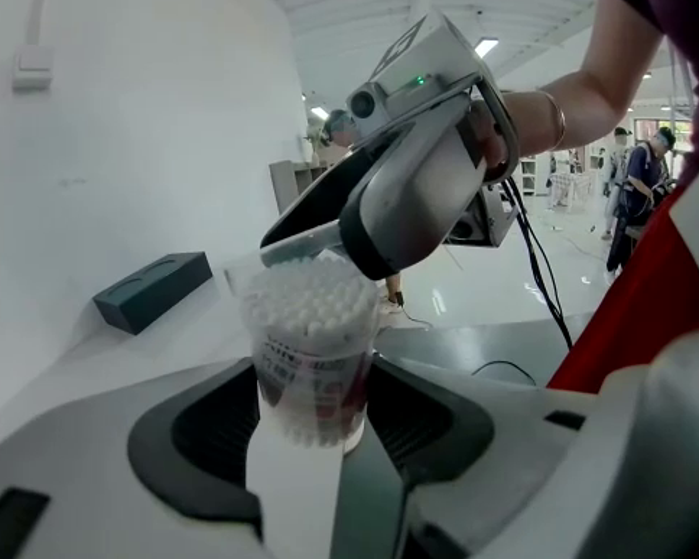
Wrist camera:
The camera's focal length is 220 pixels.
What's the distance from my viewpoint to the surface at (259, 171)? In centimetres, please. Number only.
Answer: 91.9
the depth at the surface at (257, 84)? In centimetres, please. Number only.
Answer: 84.0
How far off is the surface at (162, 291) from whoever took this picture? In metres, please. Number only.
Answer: 0.336
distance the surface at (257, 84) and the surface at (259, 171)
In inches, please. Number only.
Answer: 21.4
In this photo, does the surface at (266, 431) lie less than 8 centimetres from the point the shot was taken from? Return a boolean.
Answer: False
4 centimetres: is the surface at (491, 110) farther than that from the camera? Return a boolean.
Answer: True
